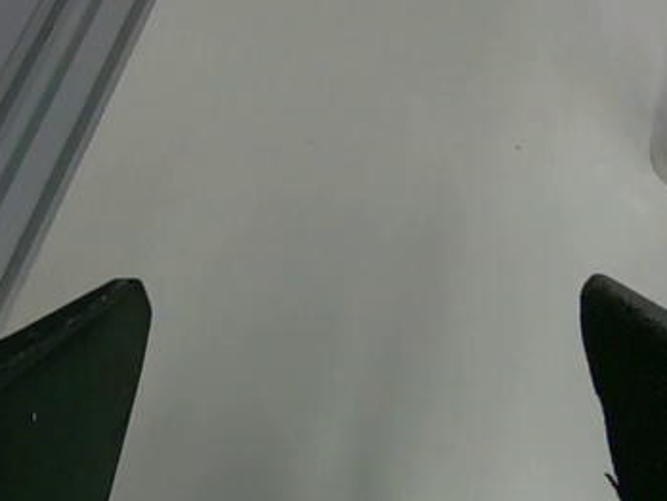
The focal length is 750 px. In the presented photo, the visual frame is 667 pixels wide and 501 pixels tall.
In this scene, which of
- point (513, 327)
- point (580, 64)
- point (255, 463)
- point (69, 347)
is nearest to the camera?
point (69, 347)

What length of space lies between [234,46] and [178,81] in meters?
0.045

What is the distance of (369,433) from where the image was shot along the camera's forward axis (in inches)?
17.06

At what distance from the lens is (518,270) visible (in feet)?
1.533

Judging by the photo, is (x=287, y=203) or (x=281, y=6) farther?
(x=281, y=6)

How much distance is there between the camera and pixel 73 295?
1.470ft

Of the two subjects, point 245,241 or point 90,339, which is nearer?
point 90,339

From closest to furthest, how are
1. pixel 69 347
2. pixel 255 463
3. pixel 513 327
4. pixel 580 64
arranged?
pixel 69 347, pixel 255 463, pixel 513 327, pixel 580 64

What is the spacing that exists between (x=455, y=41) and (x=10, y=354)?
1.513 ft

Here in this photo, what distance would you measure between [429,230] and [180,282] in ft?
0.513

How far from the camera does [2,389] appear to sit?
94 millimetres

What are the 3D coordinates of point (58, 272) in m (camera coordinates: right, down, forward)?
(-0.164, 0.013, 0.452)

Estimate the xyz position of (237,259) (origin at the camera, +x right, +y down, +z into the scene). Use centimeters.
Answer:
(-5.8, 0.5, 46.0)

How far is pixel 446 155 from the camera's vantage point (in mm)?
488

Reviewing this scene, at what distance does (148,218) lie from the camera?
464mm

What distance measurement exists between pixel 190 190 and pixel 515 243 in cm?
20.8

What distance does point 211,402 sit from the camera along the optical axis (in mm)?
434

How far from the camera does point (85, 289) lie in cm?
44.9

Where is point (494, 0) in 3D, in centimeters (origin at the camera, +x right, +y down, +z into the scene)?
(11.7, -18.1, 52.8)

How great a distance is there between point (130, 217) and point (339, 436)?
0.183 meters

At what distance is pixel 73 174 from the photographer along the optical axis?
47.2 cm

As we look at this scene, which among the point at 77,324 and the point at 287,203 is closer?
the point at 77,324

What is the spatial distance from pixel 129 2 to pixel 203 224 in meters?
0.183
